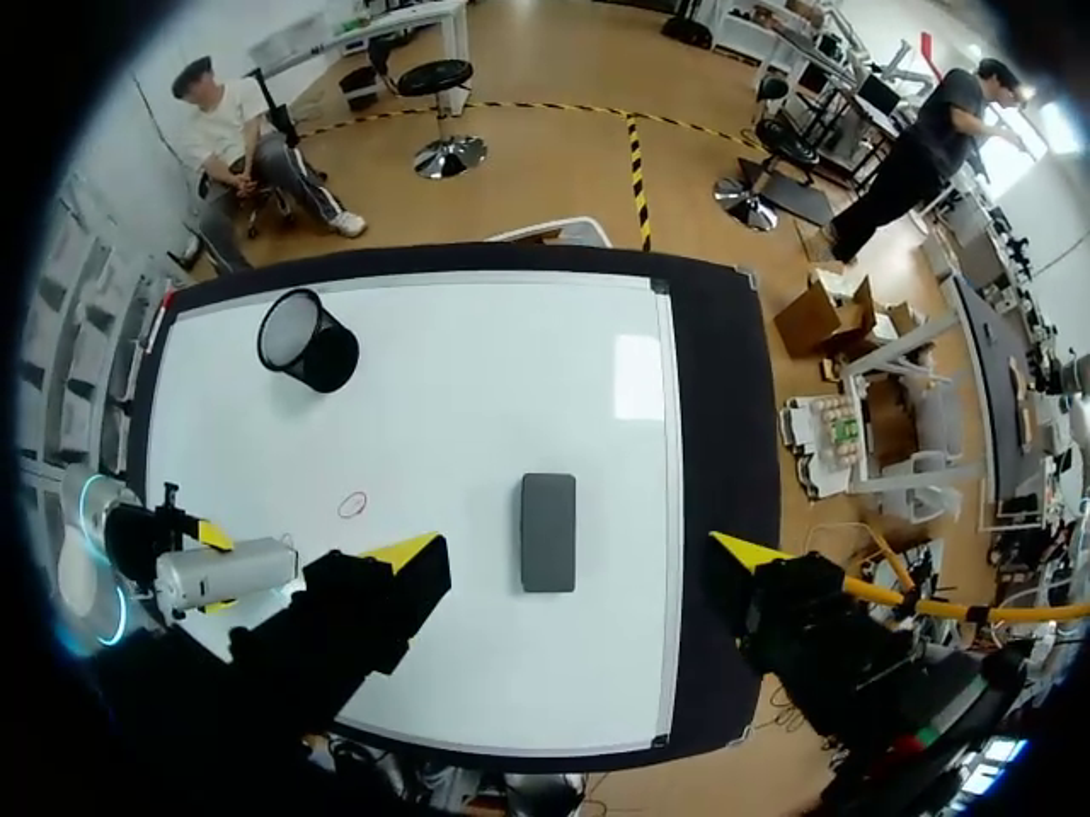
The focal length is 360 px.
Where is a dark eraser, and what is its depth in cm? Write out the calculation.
Pixel: (547, 526)
Edges: (520, 532), (574, 532)
Size in the image = 574 - 520 = 54 px
Real size ≈ 4.8 cm
Depth = focal length · real size / size in the image = 360 · 4.8 / 54 = 32.0 cm
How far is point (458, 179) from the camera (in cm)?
137.1
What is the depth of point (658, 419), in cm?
37.4
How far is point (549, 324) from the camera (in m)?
0.388
